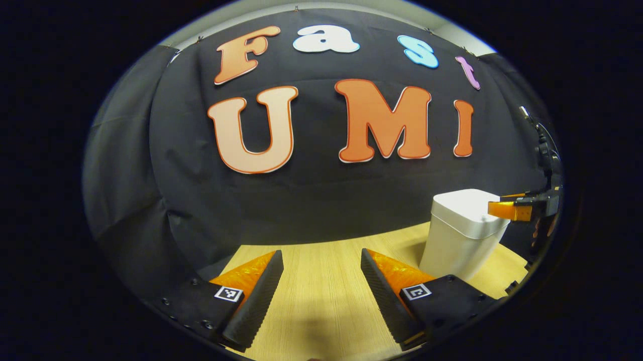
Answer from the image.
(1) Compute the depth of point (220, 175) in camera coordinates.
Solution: 47.7 centimetres
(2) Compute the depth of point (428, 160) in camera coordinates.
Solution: 53.2 centimetres
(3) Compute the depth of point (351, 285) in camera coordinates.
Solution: 38.9 centimetres
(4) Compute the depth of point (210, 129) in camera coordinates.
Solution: 42.2 centimetres
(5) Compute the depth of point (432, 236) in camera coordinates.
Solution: 37.9 centimetres
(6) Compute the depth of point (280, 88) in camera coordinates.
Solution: 40.9 centimetres
